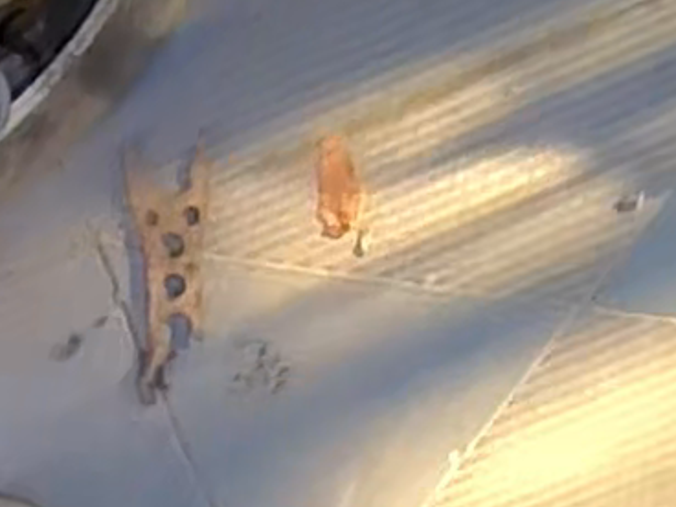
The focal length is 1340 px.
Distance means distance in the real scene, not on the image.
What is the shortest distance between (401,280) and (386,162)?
6.9 cm

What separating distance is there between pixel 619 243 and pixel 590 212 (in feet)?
0.084

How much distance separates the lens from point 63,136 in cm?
73.7

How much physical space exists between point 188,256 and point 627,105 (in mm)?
268

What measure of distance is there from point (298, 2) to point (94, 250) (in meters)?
0.187

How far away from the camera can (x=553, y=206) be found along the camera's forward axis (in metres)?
0.783

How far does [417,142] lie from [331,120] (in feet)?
0.170

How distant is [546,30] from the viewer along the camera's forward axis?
0.775 meters

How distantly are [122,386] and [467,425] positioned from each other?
20.6 cm

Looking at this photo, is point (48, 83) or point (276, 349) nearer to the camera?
point (48, 83)

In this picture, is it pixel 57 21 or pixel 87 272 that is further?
pixel 87 272

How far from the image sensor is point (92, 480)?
0.796 metres

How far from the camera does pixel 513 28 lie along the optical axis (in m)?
0.775

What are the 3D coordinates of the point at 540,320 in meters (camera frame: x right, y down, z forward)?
(0.119, 0.039, 0.791)

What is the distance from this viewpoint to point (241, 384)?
791 millimetres

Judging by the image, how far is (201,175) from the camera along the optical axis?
78.1 cm

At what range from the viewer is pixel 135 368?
78.8 cm

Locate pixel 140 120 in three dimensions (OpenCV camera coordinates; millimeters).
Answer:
(-115, -78, 778)

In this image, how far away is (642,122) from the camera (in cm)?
77.9

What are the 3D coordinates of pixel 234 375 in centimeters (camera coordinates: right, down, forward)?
(-6.2, 7.2, 79.0)
